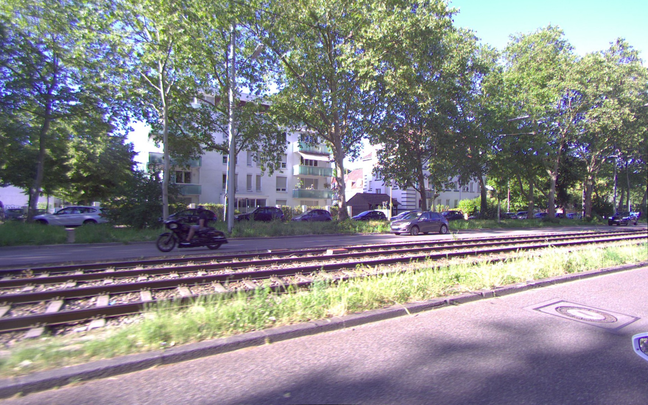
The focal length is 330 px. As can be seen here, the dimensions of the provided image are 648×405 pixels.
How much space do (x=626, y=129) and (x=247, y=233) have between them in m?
39.7

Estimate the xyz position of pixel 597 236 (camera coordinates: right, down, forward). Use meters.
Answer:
(16.22, 1.79, 19.87)

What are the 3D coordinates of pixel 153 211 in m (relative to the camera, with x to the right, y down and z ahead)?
(-10.64, 0.37, 20.47)

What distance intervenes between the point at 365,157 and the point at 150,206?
46941 millimetres

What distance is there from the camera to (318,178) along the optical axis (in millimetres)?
45711

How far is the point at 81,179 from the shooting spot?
29822 mm

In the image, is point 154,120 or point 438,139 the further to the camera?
point 438,139

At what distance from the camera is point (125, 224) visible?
1837 cm

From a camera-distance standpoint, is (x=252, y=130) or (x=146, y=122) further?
(x=252, y=130)

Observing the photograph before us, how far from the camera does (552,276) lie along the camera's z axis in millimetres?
6862

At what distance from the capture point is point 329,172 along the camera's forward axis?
4445 cm

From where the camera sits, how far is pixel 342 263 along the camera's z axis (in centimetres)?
962

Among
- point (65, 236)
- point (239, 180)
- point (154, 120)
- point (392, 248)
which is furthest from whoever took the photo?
point (239, 180)

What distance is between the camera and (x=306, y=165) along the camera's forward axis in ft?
140

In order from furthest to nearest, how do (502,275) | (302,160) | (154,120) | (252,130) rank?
1. (302,160)
2. (252,130)
3. (154,120)
4. (502,275)

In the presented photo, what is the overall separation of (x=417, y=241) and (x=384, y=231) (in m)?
7.83

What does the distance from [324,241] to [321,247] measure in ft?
8.32

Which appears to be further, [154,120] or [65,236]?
[154,120]

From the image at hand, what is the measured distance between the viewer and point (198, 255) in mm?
10542

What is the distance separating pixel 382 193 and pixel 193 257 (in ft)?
153

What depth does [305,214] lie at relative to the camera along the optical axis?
29368mm

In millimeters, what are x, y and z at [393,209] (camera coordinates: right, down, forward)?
(11322, 691, 56359)

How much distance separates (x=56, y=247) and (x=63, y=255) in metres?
4.07
